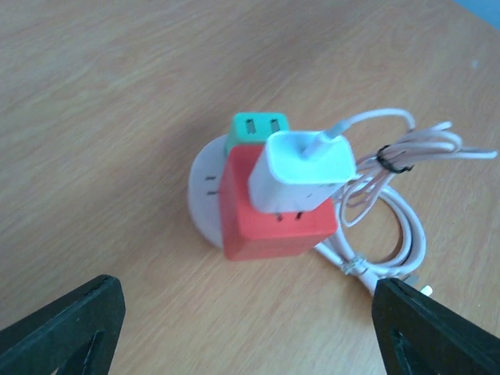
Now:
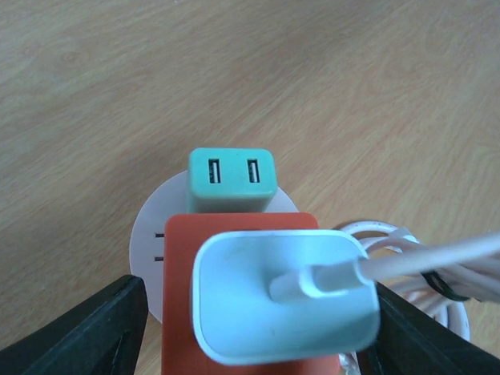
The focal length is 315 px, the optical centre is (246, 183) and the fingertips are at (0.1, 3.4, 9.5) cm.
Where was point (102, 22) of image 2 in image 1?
[140, 34]
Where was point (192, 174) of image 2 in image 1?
[236, 128]
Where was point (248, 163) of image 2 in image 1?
[271, 121]
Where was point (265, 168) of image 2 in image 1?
[283, 124]
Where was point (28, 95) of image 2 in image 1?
[94, 90]
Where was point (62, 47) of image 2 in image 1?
[113, 53]
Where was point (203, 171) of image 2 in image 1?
[244, 126]
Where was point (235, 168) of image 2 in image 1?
[264, 124]
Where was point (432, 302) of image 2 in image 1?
[378, 182]
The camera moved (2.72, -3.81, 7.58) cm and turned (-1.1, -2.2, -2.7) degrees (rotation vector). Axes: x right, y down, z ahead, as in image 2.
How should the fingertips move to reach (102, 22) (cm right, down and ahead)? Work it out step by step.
Same point in image 1: (140, 34)
Lens distortion: small
Corrected for the turn = (140, 34) rotated by (1.1, 2.2, 2.7) degrees = (160, 24)
Shift in x = 160 - 102 = 58 px
Pixels from centre = 160 - 246 = -86 px
Depth = (focal length * move right - pixels from centre * move ahead) / shift = (315 * 2.72 - (-86) * 7.58) / 58 = (856.8 - (-651.88)) / 58 = 1508.68 / 58 = 26.0 cm
Right of the camera ≈ -12.0 cm
Down from the camera ≈ -13.4 cm
From the fingertips = (right, down, depth) - fingertips = (-12.0, -13.4, 26.0) - (0.1, 3.4, 9.5) = (-12.1, -16.8, 16.5) cm
Between the fingers? no
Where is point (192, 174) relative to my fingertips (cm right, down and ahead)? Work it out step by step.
Same point in image 1: (236, 128)
Lens distortion: small
Corrected for the turn = (236, 128) rotated by (1.1, 2.2, 2.7) degrees = (251, 122)
Shift in x = 251 - 192 = 59 px
Pixels from centre = 251 - 246 = 5 px
Depth = (focal length * move right - pixels from centre * move ahead) / shift = (315 * 2.72 - 5 * 7.58) / 59 = (856.8 - 37.9) / 59 = 818.9 / 59 = 13.9 cm
Right of the camera = (x - centre x) * depth / focal length = (192 - 246) * 13.9 / 315 = -2.4 cm
Down from the camera = (y - centre y) * depth / focal length = (174 - 183) * 13.9 / 315 = -0.4 cm
From the fingertips = (right, down, depth) - fingertips = (-2.4, -0.4, 13.9) - (0.1, 3.4, 9.5) = (-2.5, -3.8, 4.4) cm
Between the fingers? no
